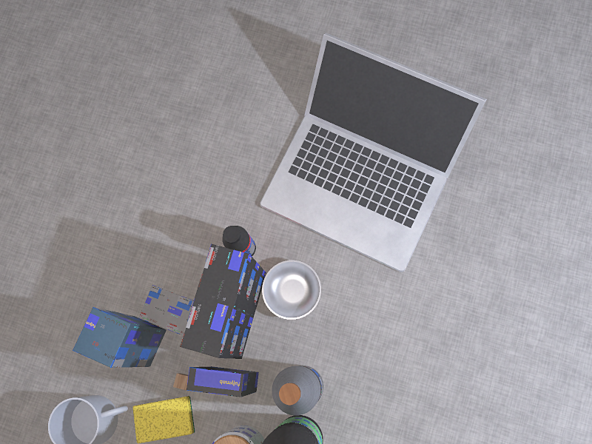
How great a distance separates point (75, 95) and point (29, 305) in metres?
0.446

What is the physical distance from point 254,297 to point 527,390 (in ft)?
1.718

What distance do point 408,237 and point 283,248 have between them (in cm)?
24.0

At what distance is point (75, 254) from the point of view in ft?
4.275

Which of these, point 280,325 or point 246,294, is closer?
point 246,294

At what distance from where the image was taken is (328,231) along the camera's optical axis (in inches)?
49.69

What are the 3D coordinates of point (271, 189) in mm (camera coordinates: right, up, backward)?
(-47, 63, -1288)

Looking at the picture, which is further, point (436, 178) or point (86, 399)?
point (436, 178)

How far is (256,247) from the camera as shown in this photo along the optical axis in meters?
1.278

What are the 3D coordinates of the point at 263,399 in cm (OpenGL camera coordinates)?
(-6.0, -33.0, -121.7)

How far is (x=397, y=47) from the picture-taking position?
1344 millimetres

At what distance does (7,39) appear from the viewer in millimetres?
1416

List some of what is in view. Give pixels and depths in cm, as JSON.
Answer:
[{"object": "bottle", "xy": [297, 389], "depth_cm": 92.3}]

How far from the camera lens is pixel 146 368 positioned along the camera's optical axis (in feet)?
4.085

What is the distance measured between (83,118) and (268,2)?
0.460 meters

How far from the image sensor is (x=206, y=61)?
136.9cm

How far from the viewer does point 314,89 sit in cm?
126.3

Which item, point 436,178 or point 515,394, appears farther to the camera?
point 436,178
